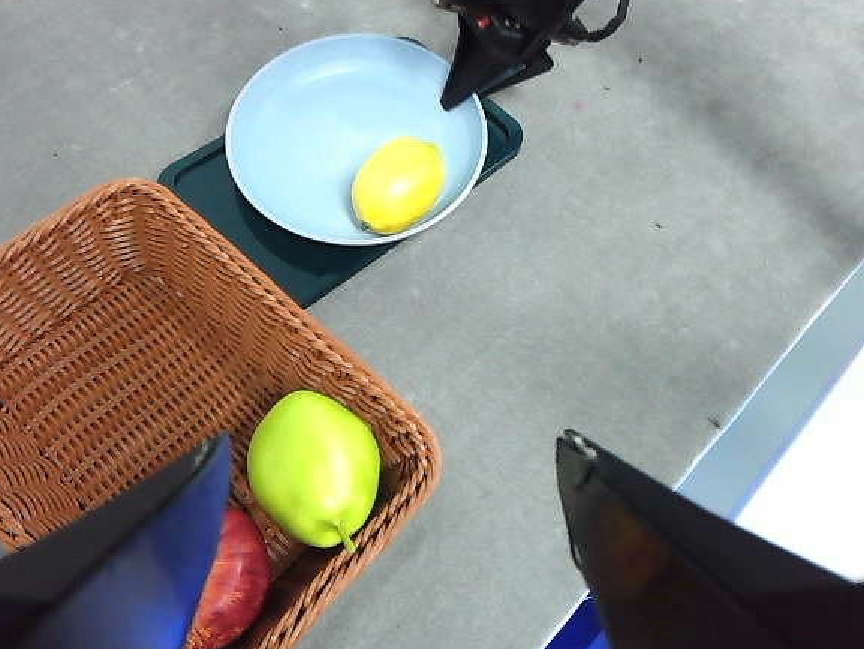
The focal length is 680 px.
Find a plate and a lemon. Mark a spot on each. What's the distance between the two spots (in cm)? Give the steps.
Plate: at (309, 122), depth ≈ 56.5 cm
Lemon: at (400, 183), depth ≈ 47.6 cm
Offset in the image plane ≈ 10.2 cm
Depth offset = 56.5 - 47.6 = 8.9 cm
Straight-line distance = √(offset in the image plane² + depth offset²) = √(10.2² + 8.9²) = 13.5 cm
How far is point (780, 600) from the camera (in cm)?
7.2
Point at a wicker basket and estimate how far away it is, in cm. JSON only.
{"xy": [71, 317], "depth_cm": 46.1}
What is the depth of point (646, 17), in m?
0.67
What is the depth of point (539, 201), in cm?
54.7
